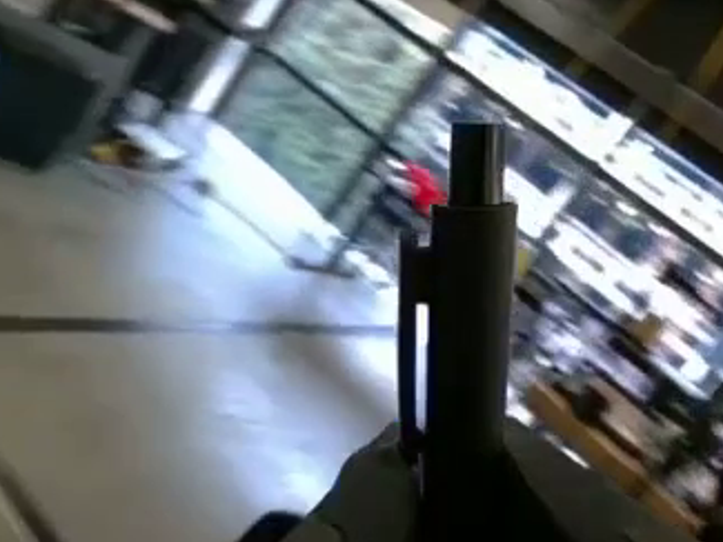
From where the picture was taken, the spot at pixel (230,474) is about 2.02m away.
Between the spot at pixel (25,432) and the spot at pixel (203,449), the object deeper in the scene is the spot at pixel (203,449).
Measured from the camera, the spot at pixel (183,534) is 1.71m away.
Of the spot at pixel (463,396) and the spot at pixel (288,67), the one nearer the lens is the spot at pixel (463,396).
The segment joining the spot at pixel (183,534) and the spot at pixel (203,449) has a length of 0.35m.
From the lens, the spot at pixel (110,156) is about 3.46m away.
